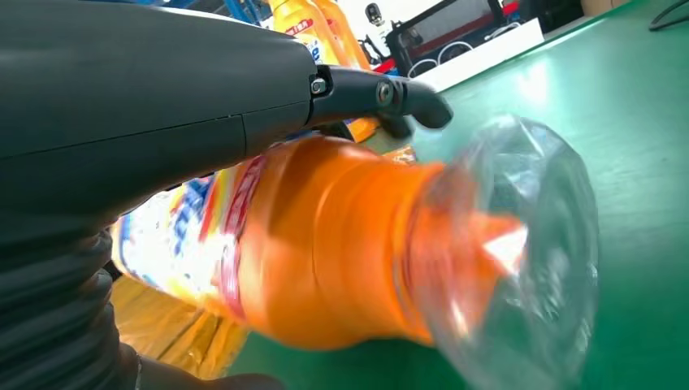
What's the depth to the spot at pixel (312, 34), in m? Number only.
0.555
